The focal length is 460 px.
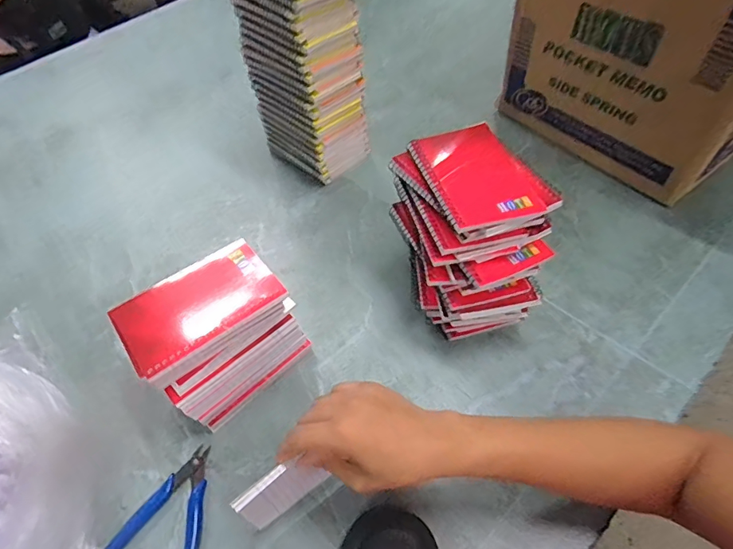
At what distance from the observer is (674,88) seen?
1.722 ft

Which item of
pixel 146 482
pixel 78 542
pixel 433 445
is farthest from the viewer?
pixel 146 482

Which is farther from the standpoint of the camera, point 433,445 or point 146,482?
point 146,482

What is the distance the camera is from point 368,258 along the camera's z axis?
1.908 ft

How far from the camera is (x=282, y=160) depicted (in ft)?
2.30

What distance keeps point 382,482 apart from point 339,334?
22.0 cm

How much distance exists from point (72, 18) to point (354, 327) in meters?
1.60

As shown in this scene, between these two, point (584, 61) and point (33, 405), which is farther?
point (584, 61)

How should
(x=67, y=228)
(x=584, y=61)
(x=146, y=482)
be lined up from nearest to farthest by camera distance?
1. (x=146, y=482)
2. (x=584, y=61)
3. (x=67, y=228)

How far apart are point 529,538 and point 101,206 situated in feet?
2.27

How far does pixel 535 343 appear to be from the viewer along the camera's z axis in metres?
0.49

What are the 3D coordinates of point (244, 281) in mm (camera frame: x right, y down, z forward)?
(-108, 7, 405)

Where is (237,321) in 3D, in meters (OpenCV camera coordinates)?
(-0.108, 0.040, 0.383)

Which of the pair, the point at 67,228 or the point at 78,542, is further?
the point at 67,228

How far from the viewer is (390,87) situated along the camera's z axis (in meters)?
0.84

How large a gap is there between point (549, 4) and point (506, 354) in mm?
425

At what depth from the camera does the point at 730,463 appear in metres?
0.32

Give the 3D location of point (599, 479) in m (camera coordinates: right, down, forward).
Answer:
(0.168, 0.148, 0.329)

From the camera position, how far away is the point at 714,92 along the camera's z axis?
501 mm

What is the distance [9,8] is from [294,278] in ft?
4.75

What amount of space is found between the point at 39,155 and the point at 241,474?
2.215 feet

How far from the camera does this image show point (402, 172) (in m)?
0.46

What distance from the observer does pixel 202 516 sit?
1.319 feet
